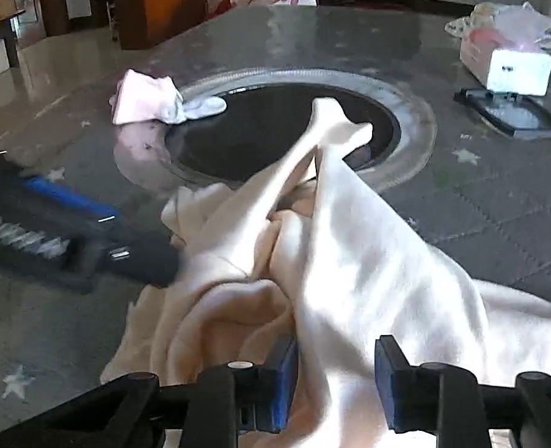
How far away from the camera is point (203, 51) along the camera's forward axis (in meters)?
0.673

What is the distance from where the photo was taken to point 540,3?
316.8cm

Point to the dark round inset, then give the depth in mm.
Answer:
[268,131], 435 mm

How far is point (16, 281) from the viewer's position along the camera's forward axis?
28.4cm

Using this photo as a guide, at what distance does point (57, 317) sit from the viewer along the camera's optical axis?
256 millimetres

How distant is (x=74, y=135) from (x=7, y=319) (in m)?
0.267

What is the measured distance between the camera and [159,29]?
324.3 cm

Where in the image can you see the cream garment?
[384, 265]

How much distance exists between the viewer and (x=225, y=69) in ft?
1.942

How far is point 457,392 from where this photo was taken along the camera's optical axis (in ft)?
0.253

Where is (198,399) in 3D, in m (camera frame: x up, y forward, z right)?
(-0.032, 0.080, -0.015)

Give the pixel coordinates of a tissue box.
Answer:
(512,63)

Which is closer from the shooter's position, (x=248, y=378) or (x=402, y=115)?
(x=248, y=378)

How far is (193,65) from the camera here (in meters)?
0.620

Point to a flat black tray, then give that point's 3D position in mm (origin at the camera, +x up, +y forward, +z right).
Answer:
(512, 115), at (119, 431, 252)

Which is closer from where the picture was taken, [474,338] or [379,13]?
[474,338]

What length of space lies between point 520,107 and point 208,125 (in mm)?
344

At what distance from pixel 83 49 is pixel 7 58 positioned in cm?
76.8

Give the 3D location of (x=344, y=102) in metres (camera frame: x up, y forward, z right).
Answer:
(0.132, 0.479, 0.073)

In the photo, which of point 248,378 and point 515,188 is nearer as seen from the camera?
point 248,378

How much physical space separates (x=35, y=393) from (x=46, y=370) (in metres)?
0.017
